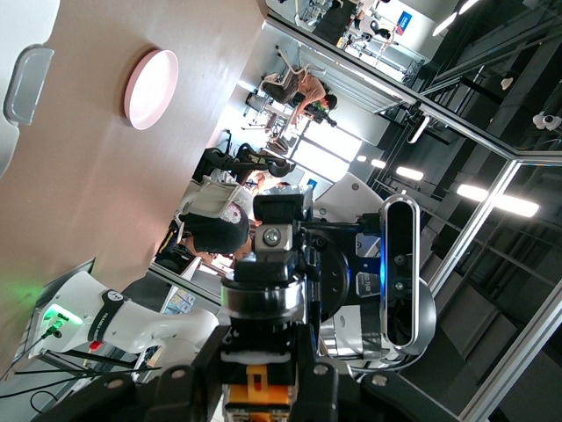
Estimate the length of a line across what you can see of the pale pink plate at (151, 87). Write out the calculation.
Physical span: about 17.2 cm
Edge pixels: (132, 124), (169, 51)
Apparent span = sqrt((169 - 132)^2 + (124 - 51)^2) = 82 px
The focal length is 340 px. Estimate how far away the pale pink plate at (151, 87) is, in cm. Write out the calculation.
Depth = focal length * physical span / apparent span = 340 * 17.2 / 82 = 71.3 cm
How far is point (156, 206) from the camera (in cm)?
122.1
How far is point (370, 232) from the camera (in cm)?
26.1
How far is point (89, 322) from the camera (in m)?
0.818
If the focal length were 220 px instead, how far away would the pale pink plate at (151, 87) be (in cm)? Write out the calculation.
Depth = focal length * physical span / apparent span = 220 * 17.2 / 82 = 46.1 cm
